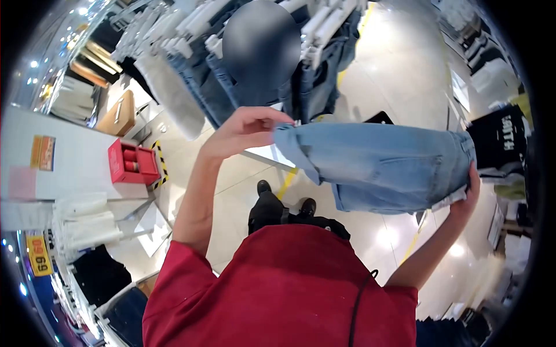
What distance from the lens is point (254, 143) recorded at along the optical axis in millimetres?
244

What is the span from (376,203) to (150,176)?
194.2 centimetres

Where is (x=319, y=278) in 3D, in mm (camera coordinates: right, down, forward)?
(91, 180, 268)

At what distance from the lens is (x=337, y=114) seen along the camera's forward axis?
140.1 centimetres

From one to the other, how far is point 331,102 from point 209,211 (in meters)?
0.517

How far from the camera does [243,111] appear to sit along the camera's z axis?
0.799 feet

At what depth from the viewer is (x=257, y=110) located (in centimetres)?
24.3

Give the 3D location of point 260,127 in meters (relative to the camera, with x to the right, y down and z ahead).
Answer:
(-0.013, -0.082, 0.282)

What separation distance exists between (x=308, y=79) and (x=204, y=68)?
255mm

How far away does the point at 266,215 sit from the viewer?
2.246 feet

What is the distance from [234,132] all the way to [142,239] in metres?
2.243

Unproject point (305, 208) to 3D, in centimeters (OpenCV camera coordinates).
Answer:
(29.4, 24.9, 137.4)

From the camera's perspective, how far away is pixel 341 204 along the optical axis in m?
0.545

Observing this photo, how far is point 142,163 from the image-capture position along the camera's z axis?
58.50 inches

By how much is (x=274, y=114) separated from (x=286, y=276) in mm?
265

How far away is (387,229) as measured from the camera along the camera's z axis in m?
1.292

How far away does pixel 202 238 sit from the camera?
31.8cm
